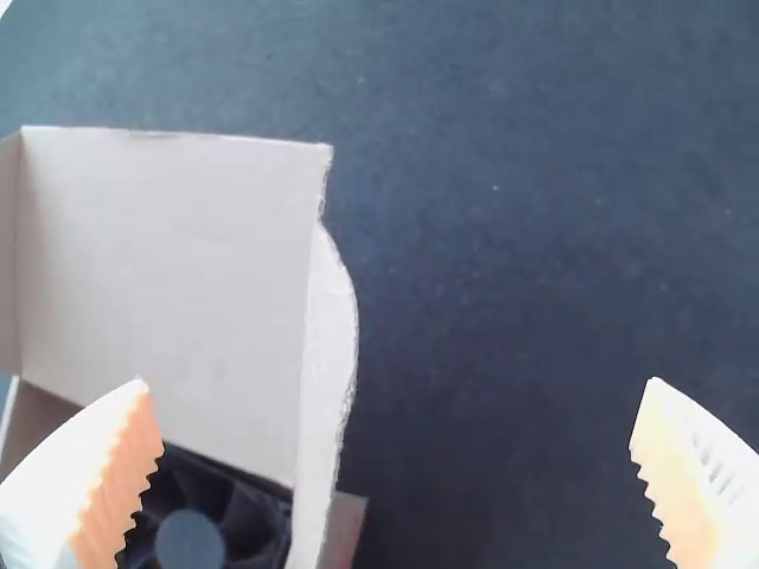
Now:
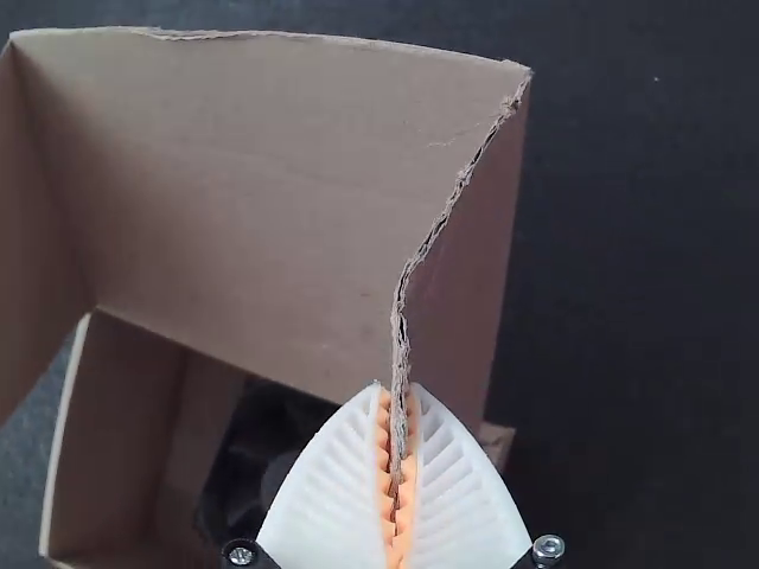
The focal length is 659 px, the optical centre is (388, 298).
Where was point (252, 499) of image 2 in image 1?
[145, 551]
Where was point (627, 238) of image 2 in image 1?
[463, 331]
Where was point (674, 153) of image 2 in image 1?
[510, 253]
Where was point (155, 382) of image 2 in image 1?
hidden
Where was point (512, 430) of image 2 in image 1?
[366, 499]
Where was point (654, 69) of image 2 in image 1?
[496, 179]
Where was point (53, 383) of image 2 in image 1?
out of view
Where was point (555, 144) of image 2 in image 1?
[401, 254]
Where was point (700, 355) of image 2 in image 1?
[534, 428]
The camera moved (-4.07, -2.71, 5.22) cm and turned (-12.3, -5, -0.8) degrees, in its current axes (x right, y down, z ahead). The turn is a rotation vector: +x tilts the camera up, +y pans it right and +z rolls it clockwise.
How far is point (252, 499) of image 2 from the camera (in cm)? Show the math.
In image 1: (145, 551)
Lens distortion: too large to triangulate
Depth by eye ≈ 28.1 cm
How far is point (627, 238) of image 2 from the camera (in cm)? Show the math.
In image 1: (463, 331)
Lens distortion: too large to triangulate
Depth by eye ≈ 28.4 cm
